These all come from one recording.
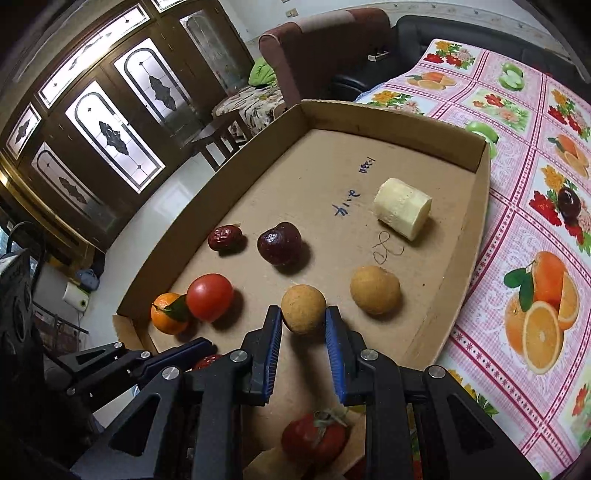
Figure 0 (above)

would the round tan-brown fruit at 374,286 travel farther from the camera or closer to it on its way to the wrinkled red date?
Farther.
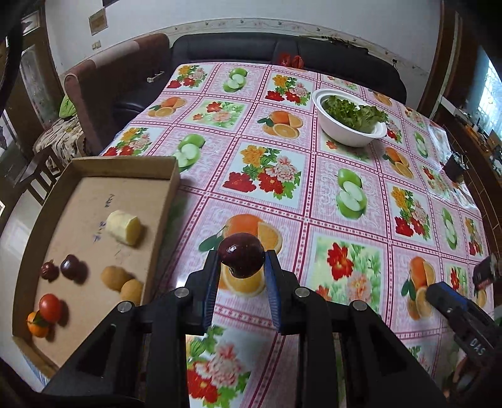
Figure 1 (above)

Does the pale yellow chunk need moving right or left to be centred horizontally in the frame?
Right.
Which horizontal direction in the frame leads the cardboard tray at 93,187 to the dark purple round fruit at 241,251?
Right.
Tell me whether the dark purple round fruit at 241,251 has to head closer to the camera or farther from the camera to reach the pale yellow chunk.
Farther.
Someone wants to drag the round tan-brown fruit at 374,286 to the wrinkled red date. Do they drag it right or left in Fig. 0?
Left.
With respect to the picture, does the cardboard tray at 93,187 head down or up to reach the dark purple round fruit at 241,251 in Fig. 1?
Down.
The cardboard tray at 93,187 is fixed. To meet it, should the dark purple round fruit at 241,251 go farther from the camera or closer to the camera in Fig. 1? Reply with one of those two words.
Farther.
